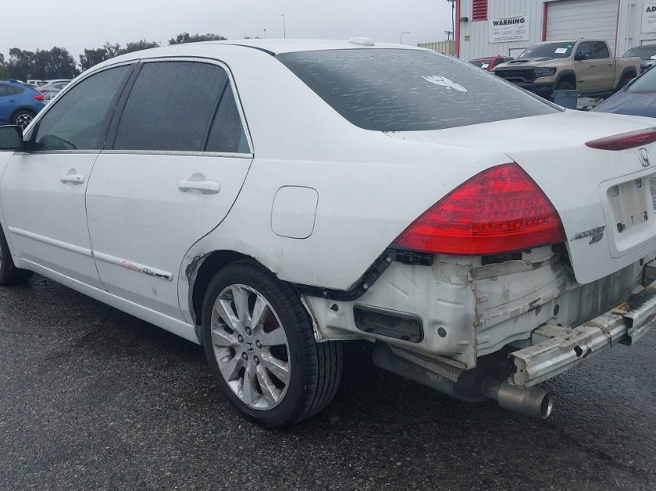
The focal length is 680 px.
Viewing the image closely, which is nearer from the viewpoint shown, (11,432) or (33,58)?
(11,432)

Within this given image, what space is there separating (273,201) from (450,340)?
87 cm

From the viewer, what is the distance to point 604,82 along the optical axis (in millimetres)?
18442

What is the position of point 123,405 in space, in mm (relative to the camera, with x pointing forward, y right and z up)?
(3243, -974, -760)

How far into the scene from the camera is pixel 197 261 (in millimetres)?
3034

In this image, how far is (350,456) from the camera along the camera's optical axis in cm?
276

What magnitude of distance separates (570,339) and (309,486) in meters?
1.10

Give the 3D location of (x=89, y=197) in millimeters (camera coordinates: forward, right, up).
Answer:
(3628, -1279, 256)

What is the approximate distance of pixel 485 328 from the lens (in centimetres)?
228

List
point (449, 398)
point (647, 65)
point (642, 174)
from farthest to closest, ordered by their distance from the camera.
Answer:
1. point (647, 65)
2. point (449, 398)
3. point (642, 174)

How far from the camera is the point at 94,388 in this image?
3429 millimetres

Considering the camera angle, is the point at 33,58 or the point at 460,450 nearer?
the point at 460,450

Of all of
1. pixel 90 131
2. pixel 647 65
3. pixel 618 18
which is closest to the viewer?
pixel 90 131

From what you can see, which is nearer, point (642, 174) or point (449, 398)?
point (642, 174)

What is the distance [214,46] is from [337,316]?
5.21 feet

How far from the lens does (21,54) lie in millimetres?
69381

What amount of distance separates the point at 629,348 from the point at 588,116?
1.35 m

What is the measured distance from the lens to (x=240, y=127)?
9.66 ft

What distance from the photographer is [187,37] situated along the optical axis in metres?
16.9

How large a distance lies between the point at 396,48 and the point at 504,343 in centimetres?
184

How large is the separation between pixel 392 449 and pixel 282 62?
5.60 feet

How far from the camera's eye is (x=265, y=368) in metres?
2.89

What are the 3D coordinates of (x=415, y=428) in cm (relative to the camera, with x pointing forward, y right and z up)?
(296, 38, -79)
